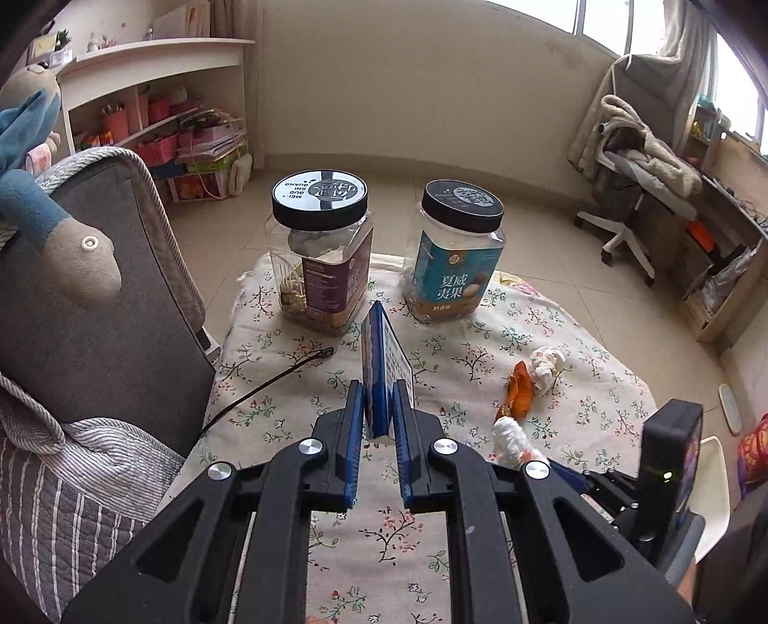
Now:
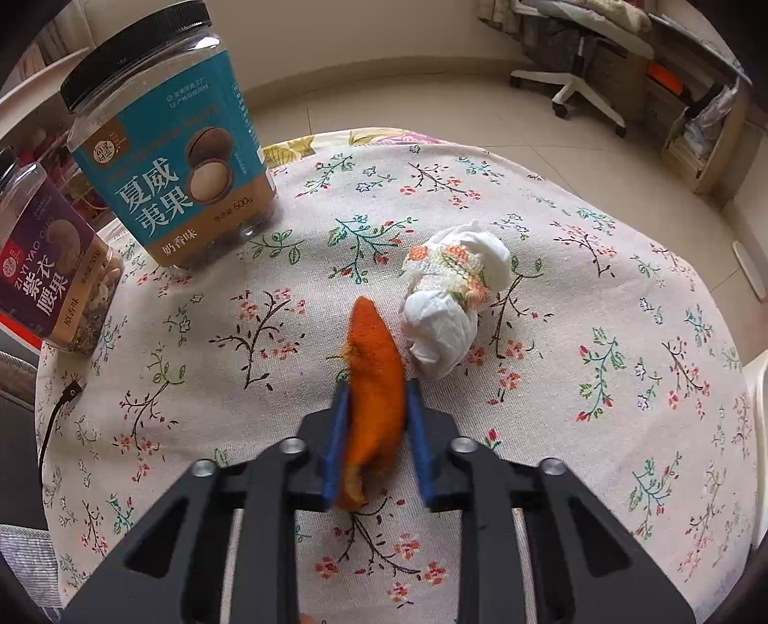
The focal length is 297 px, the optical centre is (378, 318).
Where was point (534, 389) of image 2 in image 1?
[563, 408]
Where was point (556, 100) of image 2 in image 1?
[605, 247]
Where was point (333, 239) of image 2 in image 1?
[503, 335]
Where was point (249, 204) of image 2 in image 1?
[472, 304]
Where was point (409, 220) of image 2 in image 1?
[530, 336]
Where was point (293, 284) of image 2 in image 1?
[487, 347]
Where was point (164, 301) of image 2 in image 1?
[420, 330]
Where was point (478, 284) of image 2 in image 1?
[555, 368]
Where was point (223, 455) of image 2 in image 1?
[457, 405]
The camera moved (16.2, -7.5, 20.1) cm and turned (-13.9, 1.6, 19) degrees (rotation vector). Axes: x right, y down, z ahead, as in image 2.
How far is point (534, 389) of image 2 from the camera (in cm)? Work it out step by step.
Match in image 1: (563, 408)
Lens distortion: too large to triangulate
Estimated depth ≈ 11.9 cm
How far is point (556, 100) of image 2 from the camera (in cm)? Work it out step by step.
Match in image 1: (605, 247)
Lens distortion: too large to triangulate
Estimated depth ≈ 73.7 cm
